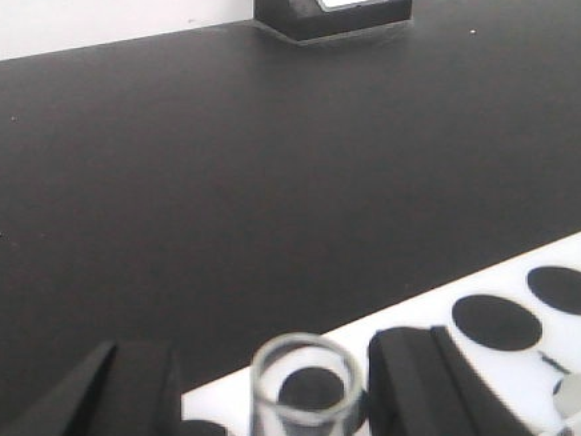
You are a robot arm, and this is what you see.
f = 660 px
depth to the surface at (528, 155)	46 centimeters
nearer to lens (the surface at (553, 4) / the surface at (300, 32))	the surface at (300, 32)
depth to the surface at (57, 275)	34 centimeters
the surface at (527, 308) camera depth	18 centimeters
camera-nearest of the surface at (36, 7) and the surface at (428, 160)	the surface at (428, 160)
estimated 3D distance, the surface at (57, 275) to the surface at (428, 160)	25 centimeters
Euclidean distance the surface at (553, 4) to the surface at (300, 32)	31 centimeters
